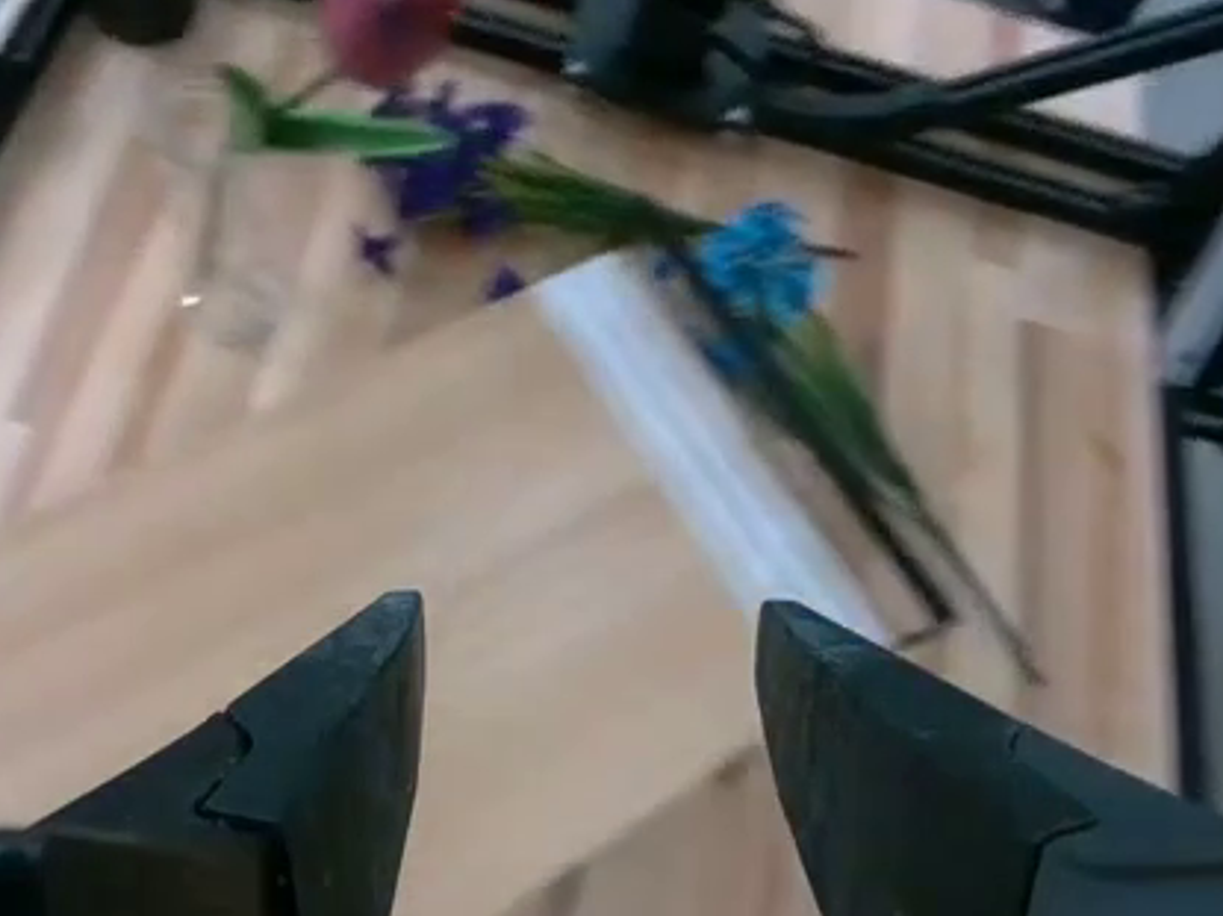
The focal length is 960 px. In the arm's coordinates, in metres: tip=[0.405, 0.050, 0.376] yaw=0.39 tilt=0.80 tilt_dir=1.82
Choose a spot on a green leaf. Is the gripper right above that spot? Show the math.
Green leaf: pixel (307, 131)
Spot straight below the gripper: (458, 835)
Error right in the picture ≈ -0.065 m
Error up in the picture ≈ 0.233 m
Picture right, in the arm's axes = (cos(yaw), sin(yaw)) = (cos(0.39), sin(0.39)) = (0.925, 0.380)
Picture up, in the arm's axes = (-sin(yaw), cos(yaw)) = (-0.380, 0.925)
Move = error right × picture right + error up × picture up = -0.065 × (0.925, 0.380) + 0.233 × (-0.380, 0.925) = (-0.149, 0.191) m
New position = tip + move = (0.405, 0.050) + (-0.149, 0.191) = (0.256, 0.241) m
Distance to move = √((-0.149)² + 0.191²) = 0.242 m
Lined up (within 0.02 m)? 0.242 ≥ 0.02, so no
